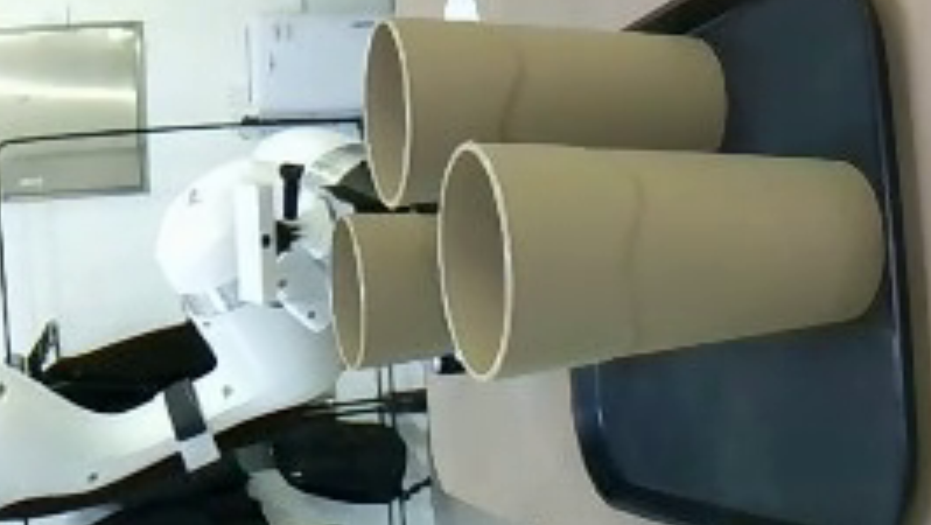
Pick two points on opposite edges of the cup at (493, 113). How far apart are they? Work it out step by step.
Actual size ≈ 17.1 cm
Edges: (365, 113), (726, 113)
Size in the image = 726 − 365 = 361 px
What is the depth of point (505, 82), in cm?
54.6
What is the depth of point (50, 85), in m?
3.926
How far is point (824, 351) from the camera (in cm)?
53.0
